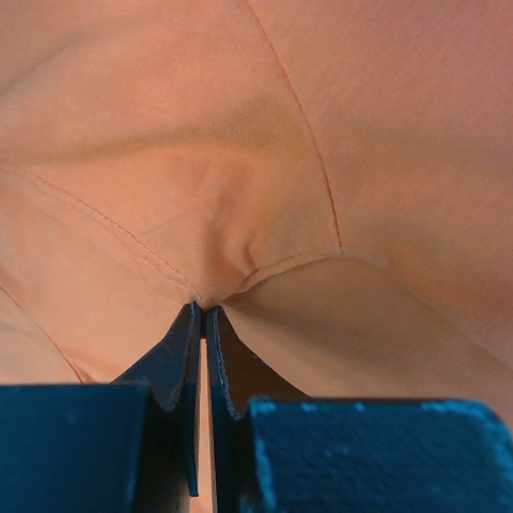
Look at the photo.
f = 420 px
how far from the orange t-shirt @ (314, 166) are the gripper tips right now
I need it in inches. 2.6
